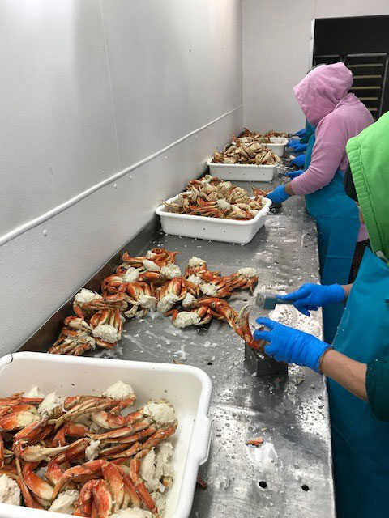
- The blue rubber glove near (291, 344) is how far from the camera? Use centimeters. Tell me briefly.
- Looks like 131 centimeters.
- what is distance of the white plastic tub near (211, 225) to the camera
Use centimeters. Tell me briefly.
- Looks like 220 centimeters.
